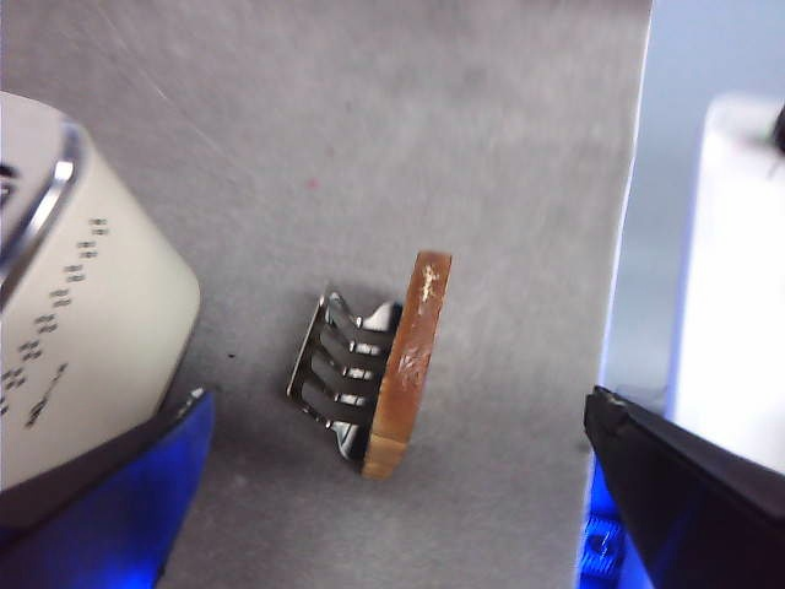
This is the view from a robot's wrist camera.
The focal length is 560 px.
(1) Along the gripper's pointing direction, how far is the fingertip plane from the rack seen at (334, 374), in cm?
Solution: Roughly 23.6 centimetres.
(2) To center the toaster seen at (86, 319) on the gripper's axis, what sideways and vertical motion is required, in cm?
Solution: Go 16.0 centimetres to the left and 3.9 centimetres down.
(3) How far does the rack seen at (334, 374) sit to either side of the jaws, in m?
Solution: Approximately 0.048 metres to the left.
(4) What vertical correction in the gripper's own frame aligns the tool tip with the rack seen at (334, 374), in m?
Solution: The gripper's vertical error to the rack seen at (334, 374), expressed in its own frame, is 0.120 metres down.
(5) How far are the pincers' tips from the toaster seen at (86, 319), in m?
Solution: I estimate 0.220 metres.
